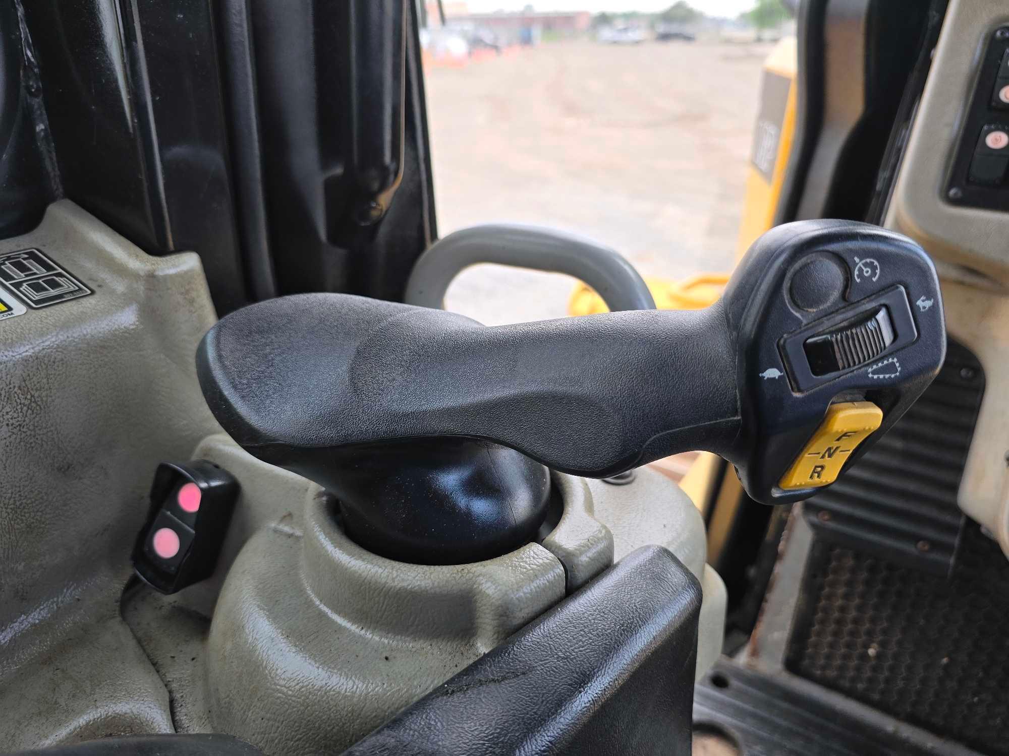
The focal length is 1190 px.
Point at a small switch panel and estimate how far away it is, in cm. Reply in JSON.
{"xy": [183, 524], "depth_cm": 41.9}
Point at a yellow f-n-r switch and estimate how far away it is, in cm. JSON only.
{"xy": [832, 443], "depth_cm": 29.5}
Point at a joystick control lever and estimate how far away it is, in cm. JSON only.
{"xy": [600, 372], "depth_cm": 30.0}
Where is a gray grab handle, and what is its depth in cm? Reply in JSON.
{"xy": [526, 256], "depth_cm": 45.8}
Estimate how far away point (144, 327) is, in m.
0.43
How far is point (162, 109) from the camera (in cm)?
41.5
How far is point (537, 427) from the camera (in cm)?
30.6
